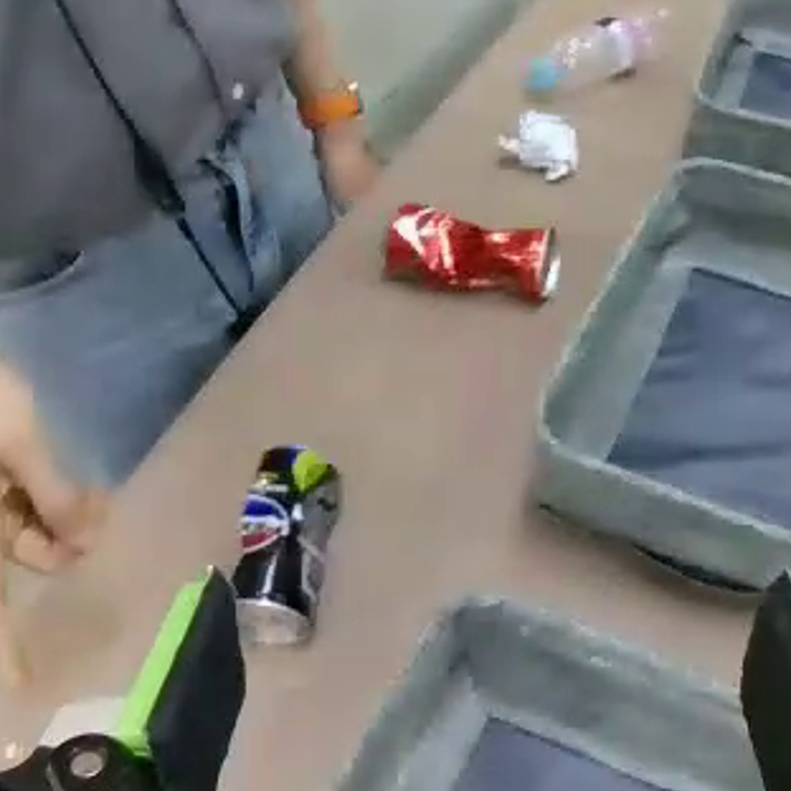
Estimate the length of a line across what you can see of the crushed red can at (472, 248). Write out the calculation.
Physical size ≈ 4.8 cm
Endpoints: (465, 290), (477, 225)
Apparent size = √((477 − 465)² + (290 − 225)²) = 66 px
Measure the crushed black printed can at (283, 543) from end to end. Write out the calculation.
Physical size ≈ 11.7 cm
Endpoints: (262, 643), (304, 450)
Apparent size = √((304 − 262)² + (643 − 450)²) = 198 px
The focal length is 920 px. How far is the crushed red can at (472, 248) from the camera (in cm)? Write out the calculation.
Depth = focal length × physical size ÷ apparent size = 920 × 4.8 ÷ 66 = 66.9 cm
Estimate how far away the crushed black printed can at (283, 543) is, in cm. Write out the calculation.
Depth = focal length × physical size ÷ apparent size = 920 × 11.7 ÷ 198 = 54.4 cm
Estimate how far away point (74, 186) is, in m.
0.583
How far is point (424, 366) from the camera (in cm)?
64.7
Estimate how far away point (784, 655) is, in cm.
12.3
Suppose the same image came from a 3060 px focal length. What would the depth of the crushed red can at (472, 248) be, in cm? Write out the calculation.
Depth = focal length × physical size ÷ apparent size = 3060 × 4.8 ÷ 66 = 222.5 cm
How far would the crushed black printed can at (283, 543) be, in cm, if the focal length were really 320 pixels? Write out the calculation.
Depth = focal length × physical size ÷ apparent size = 320 × 11.7 ÷ 198 = 18.9 cm
